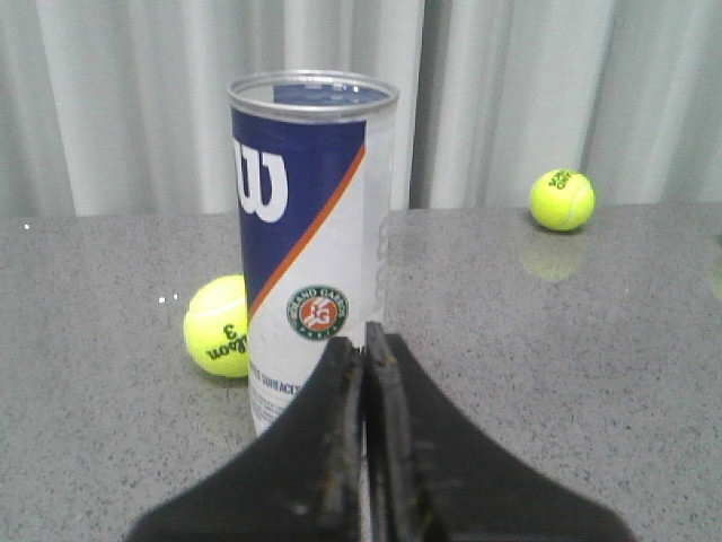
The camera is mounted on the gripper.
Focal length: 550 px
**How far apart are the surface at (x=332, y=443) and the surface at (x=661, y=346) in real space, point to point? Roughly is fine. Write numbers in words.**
Forty-four centimetres

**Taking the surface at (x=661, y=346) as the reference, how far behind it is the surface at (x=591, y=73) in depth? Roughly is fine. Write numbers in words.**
Eighteen centimetres

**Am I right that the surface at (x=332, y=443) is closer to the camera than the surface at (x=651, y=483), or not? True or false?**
True

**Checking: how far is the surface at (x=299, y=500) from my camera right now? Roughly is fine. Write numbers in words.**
Six centimetres

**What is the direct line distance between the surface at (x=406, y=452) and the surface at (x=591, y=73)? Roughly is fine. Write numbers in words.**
Sixty-four centimetres

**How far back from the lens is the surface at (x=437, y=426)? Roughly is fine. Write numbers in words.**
Eight centimetres

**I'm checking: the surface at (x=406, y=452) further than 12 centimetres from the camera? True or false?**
False

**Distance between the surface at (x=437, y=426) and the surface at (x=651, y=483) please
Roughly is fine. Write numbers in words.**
Thirty-one centimetres

